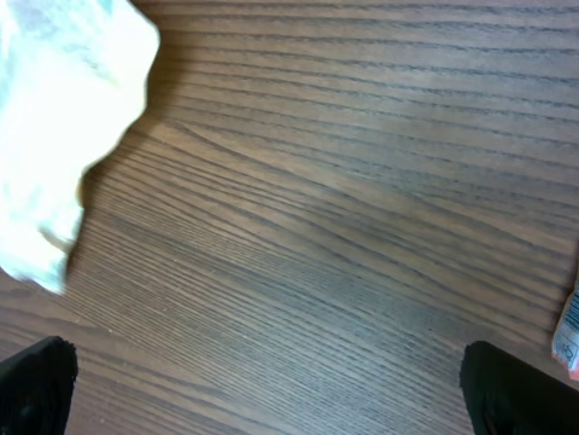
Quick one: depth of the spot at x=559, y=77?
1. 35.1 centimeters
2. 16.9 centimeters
2. 16.9 centimeters
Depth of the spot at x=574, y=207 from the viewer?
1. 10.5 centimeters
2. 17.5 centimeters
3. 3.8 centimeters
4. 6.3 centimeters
2. 17.5 centimeters
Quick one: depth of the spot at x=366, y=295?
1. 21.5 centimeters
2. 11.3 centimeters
1. 21.5 centimeters
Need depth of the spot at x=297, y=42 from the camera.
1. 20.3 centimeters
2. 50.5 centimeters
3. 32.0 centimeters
1. 20.3 centimeters
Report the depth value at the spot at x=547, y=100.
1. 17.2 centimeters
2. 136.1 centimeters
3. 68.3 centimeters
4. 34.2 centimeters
1. 17.2 centimeters
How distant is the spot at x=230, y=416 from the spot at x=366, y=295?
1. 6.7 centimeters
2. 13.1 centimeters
2. 13.1 centimeters
